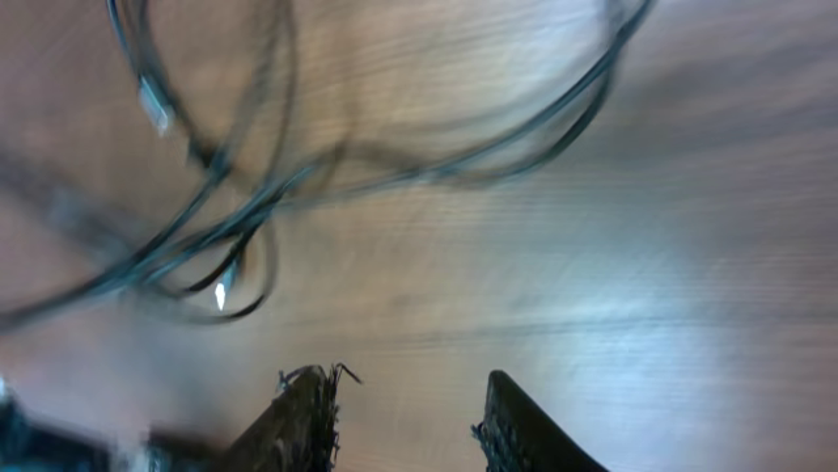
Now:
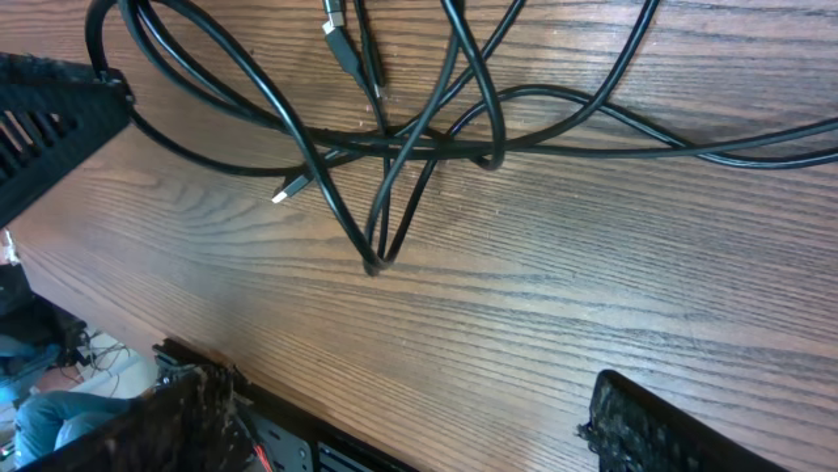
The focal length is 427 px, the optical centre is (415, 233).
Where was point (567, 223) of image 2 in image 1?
[406, 251]
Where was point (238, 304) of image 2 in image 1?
[201, 378]
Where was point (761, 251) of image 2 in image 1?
[542, 240]
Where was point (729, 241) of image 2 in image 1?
[519, 238]
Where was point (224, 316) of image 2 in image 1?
[193, 392]
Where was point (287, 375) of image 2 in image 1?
hidden
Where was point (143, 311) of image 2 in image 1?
[130, 404]
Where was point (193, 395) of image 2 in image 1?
on the gripper
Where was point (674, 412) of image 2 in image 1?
on the gripper
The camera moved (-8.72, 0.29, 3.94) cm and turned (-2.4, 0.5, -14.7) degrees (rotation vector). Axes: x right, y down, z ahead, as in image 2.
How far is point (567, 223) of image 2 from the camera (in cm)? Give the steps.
Match in image 1: (406, 251)
Lens distortion: small
Corrected for the turn = (406, 251) rotated by (2.4, -0.5, 14.7) degrees = (400, 230)
Shift in x = 400 - 567 = -167 px
Pixels from centre = 400 - 415 = -15 px
Depth = (focal length · move right - pixels from centre · move ahead) / shift = (427 · (-8.72) - (-15) · 3.94) / (-167) = (-3723.44 - (-59.1)) / (-167) = -3664.34 / (-167) = 21.9 cm
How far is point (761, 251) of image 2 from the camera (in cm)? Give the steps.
Match in image 1: (542, 240)
Lens distortion: small
Corrected for the turn = (542, 240) rotated by (2.4, -0.5, 14.7) degrees = (534, 254)
Shift in x = 534 - 761 = -227 px
Pixels from centre = 534 - 415 = 119 px
Depth = (focal length · move right - pixels from centre · move ahead) / shift = (427 · (-8.72) - 119 · 3.94) / (-227) = (-3723.44 - 468.86) / (-227) = -4192.3 / (-227) = 18.5 cm
